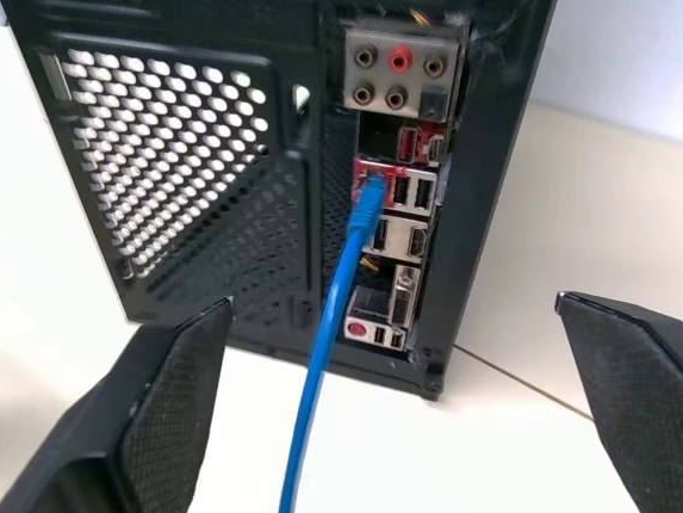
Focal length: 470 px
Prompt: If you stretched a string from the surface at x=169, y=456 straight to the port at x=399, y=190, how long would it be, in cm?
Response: 13.5 cm

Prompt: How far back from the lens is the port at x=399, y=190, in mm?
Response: 182 mm

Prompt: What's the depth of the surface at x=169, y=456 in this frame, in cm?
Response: 6.9 cm

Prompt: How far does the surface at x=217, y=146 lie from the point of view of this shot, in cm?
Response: 18.6 cm

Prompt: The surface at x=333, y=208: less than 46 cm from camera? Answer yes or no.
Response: yes

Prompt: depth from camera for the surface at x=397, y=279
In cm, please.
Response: 21.1 cm

